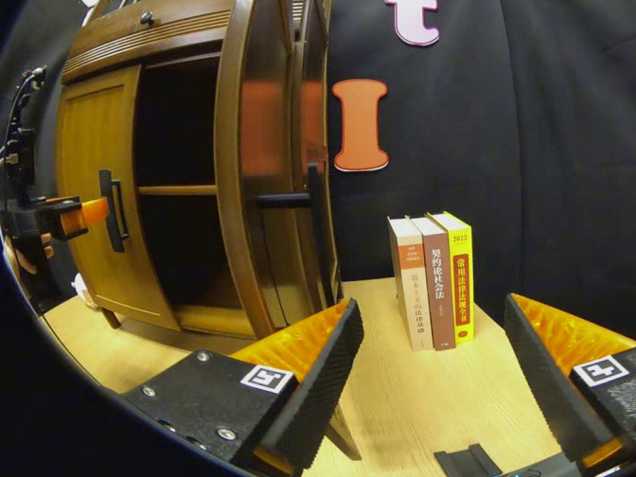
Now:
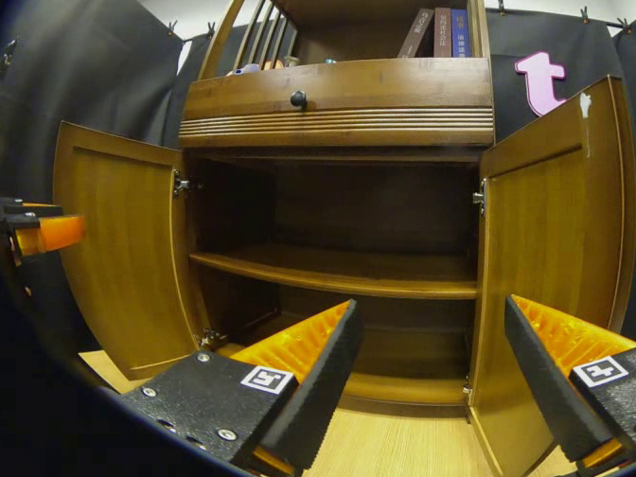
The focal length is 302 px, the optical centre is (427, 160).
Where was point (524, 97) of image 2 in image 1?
[392, 24]
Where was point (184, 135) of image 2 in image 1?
[67, 71]
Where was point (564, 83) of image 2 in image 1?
[435, 14]
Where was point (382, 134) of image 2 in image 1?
[201, 35]
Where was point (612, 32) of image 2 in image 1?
out of view
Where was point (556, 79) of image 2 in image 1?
[427, 10]
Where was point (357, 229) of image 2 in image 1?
hidden
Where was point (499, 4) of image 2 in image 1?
out of view
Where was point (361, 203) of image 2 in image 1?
hidden
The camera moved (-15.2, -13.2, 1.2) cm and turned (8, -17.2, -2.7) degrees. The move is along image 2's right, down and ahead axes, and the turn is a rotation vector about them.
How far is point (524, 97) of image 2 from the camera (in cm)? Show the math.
In image 1: (392, 24)
Lens distortion: too large to triangulate
Depth ≈ 100.5 cm
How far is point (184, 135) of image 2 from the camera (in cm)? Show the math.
In image 1: (67, 71)
Lens distortion: too large to triangulate
Depth ≈ 43.4 cm
